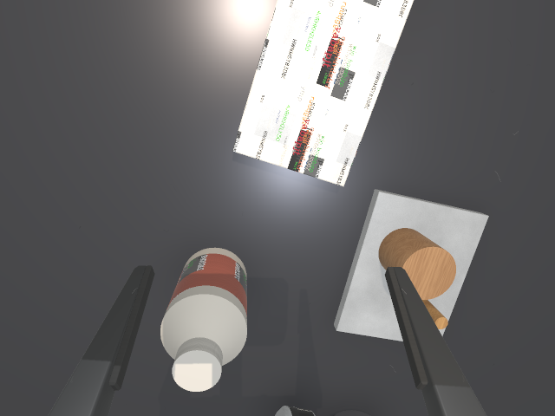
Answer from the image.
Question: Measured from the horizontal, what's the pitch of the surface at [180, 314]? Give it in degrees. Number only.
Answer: 55

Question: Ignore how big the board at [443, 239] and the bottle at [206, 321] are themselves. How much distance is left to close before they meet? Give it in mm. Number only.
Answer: 100

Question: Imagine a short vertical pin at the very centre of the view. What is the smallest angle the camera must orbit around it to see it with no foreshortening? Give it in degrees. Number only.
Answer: 75

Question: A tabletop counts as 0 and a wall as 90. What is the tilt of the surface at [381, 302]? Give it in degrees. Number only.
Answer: 0

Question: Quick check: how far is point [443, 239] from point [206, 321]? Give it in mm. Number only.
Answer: 238

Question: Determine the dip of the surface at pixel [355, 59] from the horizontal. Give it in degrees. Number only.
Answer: 0

